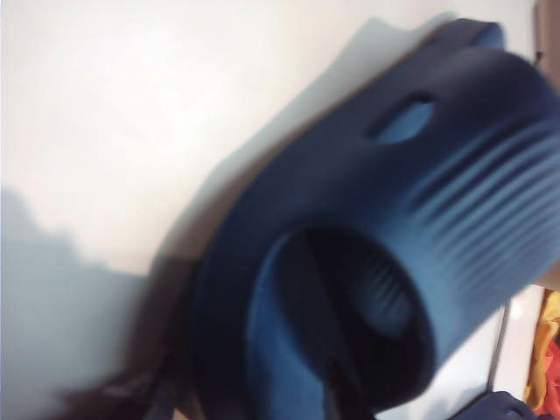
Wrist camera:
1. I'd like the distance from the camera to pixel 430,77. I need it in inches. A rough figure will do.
Pixel 430,77 sits about 6 inches away.
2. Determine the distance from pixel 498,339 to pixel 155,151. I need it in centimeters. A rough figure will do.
Best guess: 50 centimeters.
